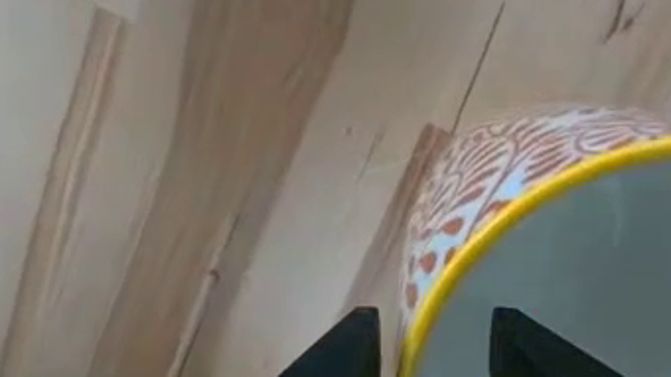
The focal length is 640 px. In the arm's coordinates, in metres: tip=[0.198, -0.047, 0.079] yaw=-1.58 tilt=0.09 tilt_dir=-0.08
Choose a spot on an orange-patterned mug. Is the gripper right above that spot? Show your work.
Orange-patterned mug: pixel (541, 180)
Going straight down, the gripper lands at: (417, 211)
Error right in the picture ≈ 0.013 m
Error up in the picture ≈ 0.029 m
Picture right, in the arm's axes = (cos(yaw), sin(yaw)) = (cos(-1.58), sin(-1.58)) = (-0.009, -1.000)
Picture up, in the arm's axes = (-sin(yaw), cos(yaw)) = (1.000, -0.009)
Move = error right * picture right + error up * picture up = 0.013 * (-0.009, -1.000) + 0.029 * (1.000, -0.009) = (0.029, -0.013) m
Target = tip + move = (0.198, -0.047) + (0.029, -0.013) = (0.227, -0.060) m
Length of the move = sqrt(0.029^2 + (-0.013)^2) = 0.032 m
Lined up (within 0.02 m)? 0.032 >= 0.02, so no
